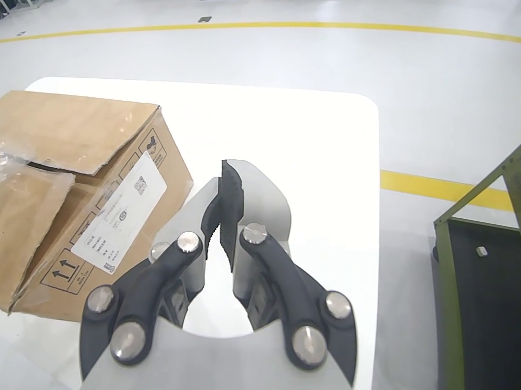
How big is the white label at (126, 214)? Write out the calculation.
Physical span: about 12.9 cm
Edge pixels: (88, 262), (160, 173)
Span in the image = sqrt((160 - 88)^2 + (262 - 173)^2) = 114 px
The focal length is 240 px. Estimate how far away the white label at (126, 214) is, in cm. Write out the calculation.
Depth = focal length * physical span / span in the image = 240 * 12.9 / 114 = 27.2 cm
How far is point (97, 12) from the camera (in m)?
2.891
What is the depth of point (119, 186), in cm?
25.5
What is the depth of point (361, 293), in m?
0.276
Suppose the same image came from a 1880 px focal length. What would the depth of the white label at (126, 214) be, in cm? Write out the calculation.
Depth = focal length * physical span / span in the image = 1880 * 12.9 / 114 = 212.7 cm
